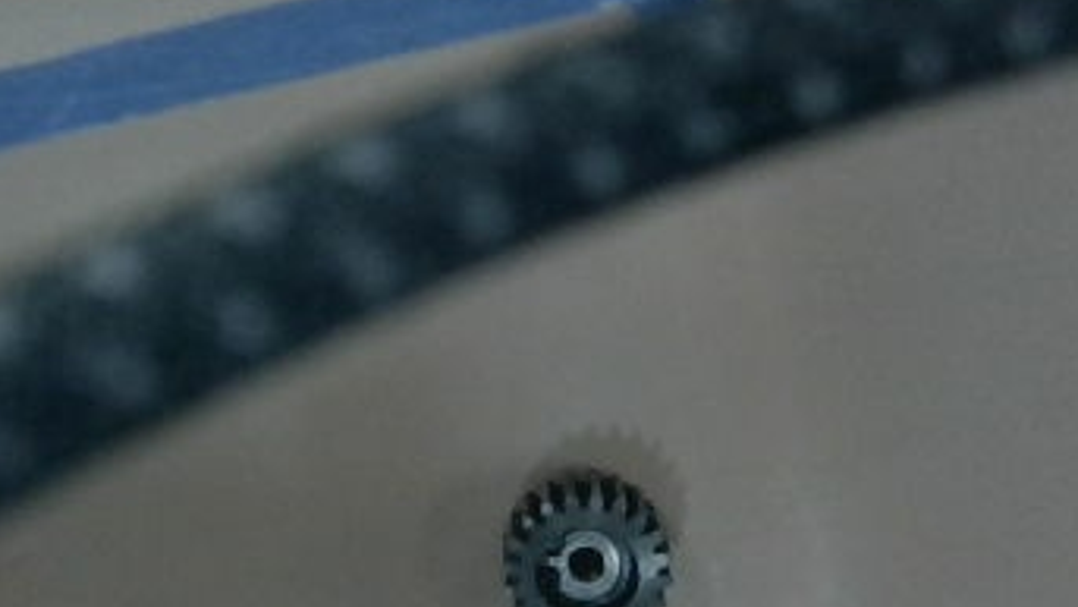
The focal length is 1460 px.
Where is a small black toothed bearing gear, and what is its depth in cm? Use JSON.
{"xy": [586, 536], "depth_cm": 18.9}
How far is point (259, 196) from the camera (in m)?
0.188
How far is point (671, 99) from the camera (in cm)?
18.6
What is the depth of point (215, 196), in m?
0.188
